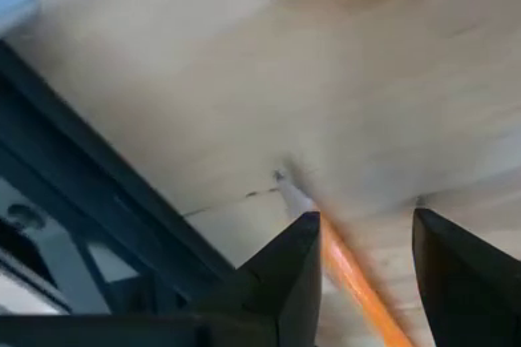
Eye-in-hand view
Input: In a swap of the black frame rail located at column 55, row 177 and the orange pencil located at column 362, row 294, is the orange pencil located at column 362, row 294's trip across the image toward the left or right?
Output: left
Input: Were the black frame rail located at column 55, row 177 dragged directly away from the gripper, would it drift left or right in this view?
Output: left
